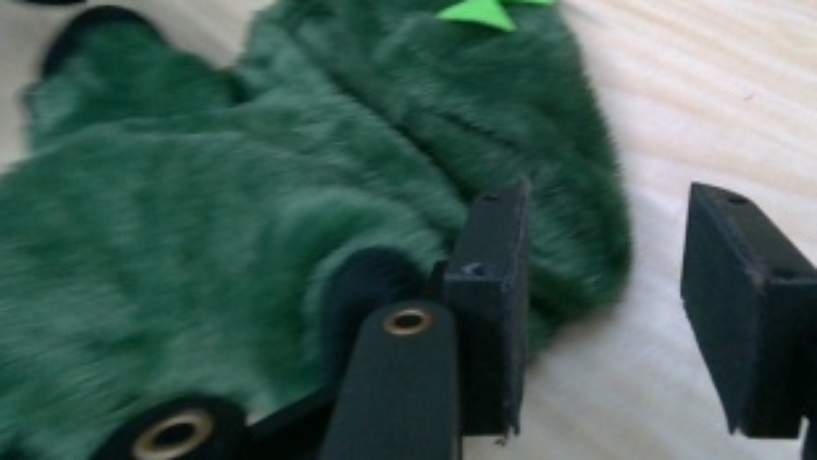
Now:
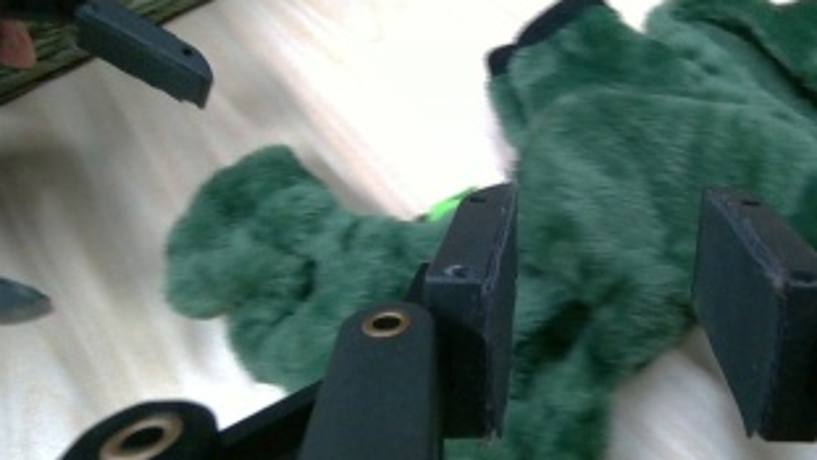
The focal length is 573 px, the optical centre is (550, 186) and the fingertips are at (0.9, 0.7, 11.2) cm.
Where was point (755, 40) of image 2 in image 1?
[343, 35]
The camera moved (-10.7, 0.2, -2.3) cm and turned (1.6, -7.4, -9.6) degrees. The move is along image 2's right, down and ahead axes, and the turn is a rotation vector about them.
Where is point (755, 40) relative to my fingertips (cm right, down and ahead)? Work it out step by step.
Match in image 1: (343, 35)
Lens distortion: small
Corrected for the turn = (343, 35) rotated by (-1.6, 7.4, 9.6) degrees = (449, 32)
Parallax in x = 449 - 755 = -306 px
Pixels from centre = 449 - 550 = -101 px
Depth = (focal length * move right - pixels from centre * move ahead) / parallax = (573 * (-10.7) - (-101) * (-2.3)) / (-306) = (-6131.1 - 232.3) / (-306) = -6363.4 / (-306) = 20.8 cm
Right of the camera = (x - centre x) * depth / focal length = (755 - 550) * 20.8 / 573 = 7.4 cm
Down from the camera = (y - centre y) * depth / focal length = (40 - 186) * 20.8 / 573 = -5.3 cm
From the fingertips = (right, down, depth) - fingertips = (7.4, -5.3, 20.8) - (0.9, 0.7, 11.2) = (6.5, -6.0, 9.6) cm
Between the fingers? no
